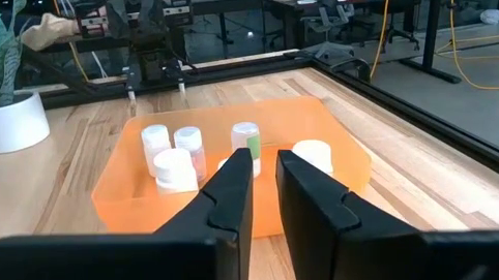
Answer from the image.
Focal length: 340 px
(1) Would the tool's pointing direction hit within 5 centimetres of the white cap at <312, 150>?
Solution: No.
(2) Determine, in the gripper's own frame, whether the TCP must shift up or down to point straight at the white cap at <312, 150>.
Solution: The gripper should go down.
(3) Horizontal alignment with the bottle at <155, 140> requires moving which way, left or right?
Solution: I'd say left.
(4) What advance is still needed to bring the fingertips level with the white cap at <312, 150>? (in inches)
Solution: 7.1 inches or so.
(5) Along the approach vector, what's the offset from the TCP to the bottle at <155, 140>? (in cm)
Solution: 25.3 centimetres ahead.
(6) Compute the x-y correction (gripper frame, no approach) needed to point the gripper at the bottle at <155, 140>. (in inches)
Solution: It's 4.1 inches to the left and 4.7 inches down.
